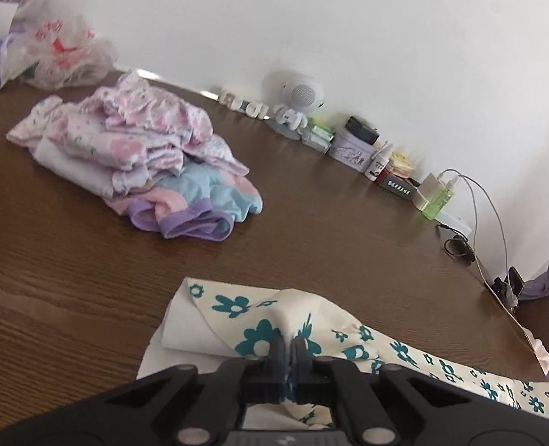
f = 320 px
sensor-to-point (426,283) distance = 41.5 cm
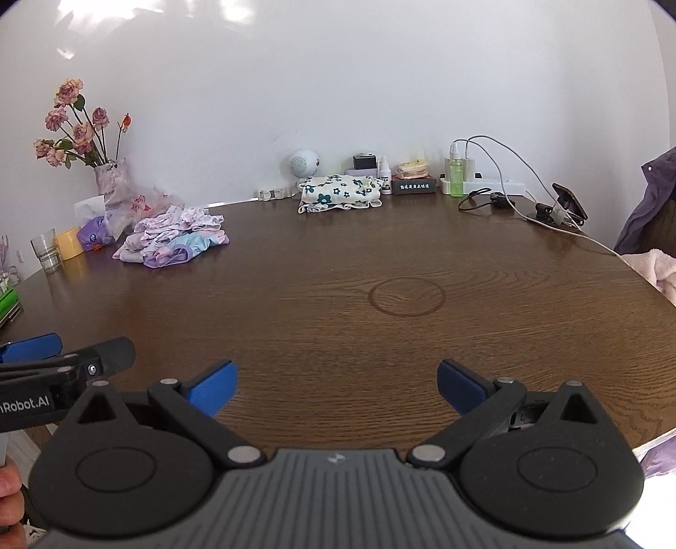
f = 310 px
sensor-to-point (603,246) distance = 36.2 cm
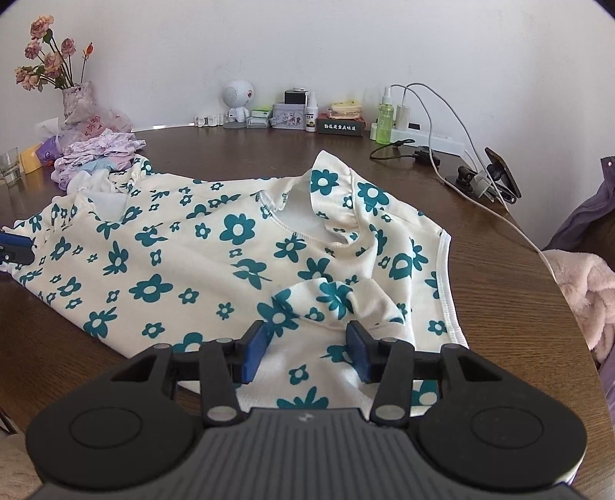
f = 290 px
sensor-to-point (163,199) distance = 28.6 cm
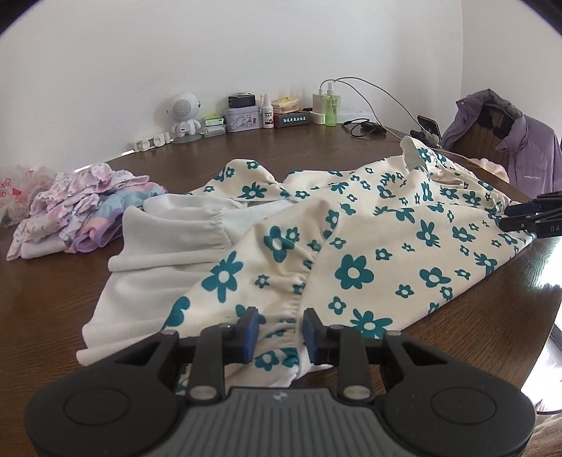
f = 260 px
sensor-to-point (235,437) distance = 4.4 cm
